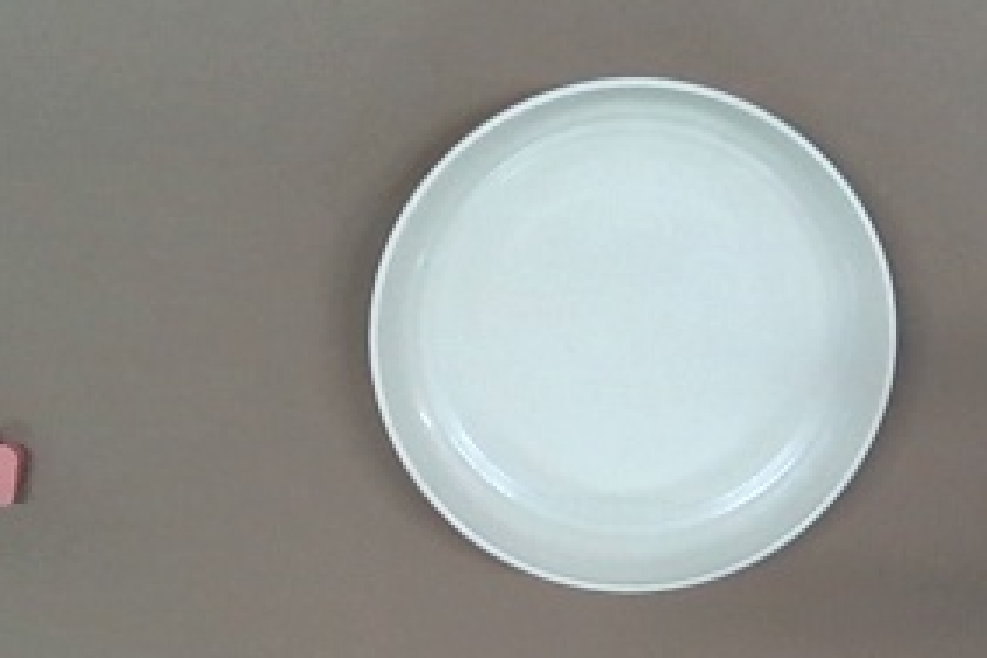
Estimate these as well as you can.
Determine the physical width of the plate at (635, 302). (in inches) 7.8
